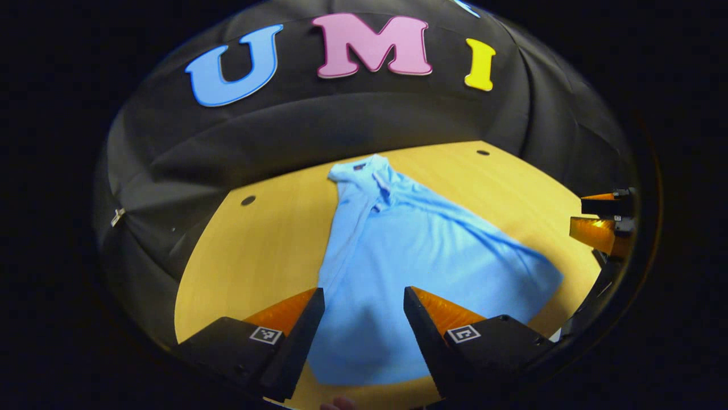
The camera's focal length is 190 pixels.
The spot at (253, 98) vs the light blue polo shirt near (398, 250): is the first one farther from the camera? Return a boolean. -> true
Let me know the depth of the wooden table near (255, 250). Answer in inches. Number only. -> 12.2
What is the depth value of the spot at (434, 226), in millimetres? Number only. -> 303
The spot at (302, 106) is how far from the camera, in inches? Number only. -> 16.2
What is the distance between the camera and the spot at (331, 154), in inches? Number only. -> 22.7
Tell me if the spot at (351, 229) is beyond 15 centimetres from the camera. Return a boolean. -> true
